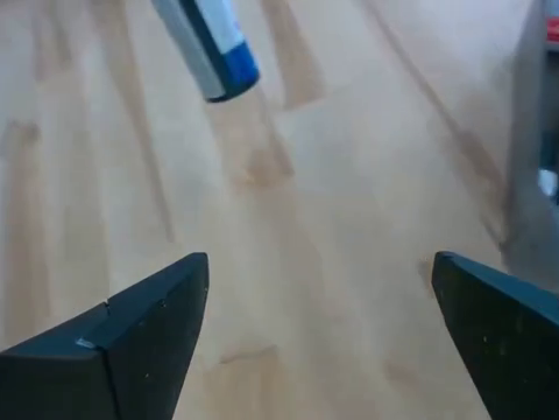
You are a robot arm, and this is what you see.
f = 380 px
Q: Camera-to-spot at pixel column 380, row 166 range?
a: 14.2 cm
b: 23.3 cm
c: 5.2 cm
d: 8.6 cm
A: b
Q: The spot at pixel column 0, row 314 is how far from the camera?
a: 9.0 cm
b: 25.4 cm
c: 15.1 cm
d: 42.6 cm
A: b
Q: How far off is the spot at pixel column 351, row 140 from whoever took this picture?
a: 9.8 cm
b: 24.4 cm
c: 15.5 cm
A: b
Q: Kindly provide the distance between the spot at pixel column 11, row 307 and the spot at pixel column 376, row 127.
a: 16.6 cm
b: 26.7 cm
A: b
